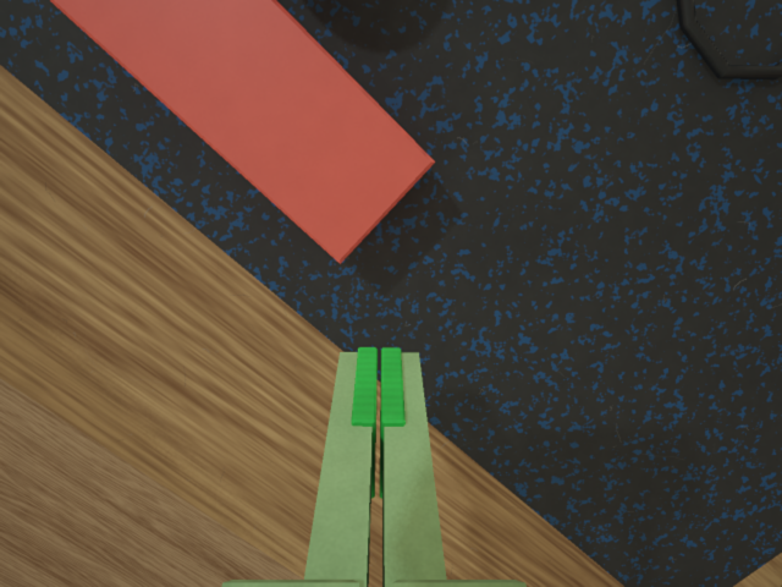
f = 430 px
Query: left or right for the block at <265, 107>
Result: left
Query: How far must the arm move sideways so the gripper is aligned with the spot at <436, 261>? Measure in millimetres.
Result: 22 right
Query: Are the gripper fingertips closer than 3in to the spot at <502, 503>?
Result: nope
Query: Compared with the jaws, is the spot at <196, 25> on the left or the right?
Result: left
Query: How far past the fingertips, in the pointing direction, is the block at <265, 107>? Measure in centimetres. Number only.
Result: 4.5
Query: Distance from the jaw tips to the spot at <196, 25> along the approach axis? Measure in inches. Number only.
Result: 2.0
